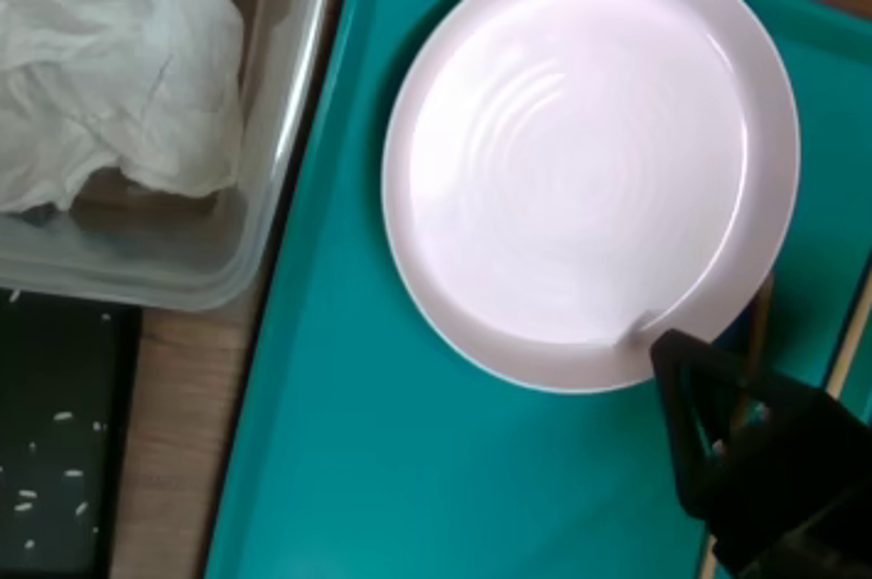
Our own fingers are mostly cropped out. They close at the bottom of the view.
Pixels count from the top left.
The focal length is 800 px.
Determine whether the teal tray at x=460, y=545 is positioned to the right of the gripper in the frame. Yes
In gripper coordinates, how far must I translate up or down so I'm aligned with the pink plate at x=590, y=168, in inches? 1.4 inches down
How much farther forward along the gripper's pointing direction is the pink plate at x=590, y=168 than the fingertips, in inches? Around 10.3 inches
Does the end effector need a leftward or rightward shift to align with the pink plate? Right
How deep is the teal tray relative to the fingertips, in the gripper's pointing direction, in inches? Around 8.5 inches
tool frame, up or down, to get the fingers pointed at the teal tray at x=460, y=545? Down
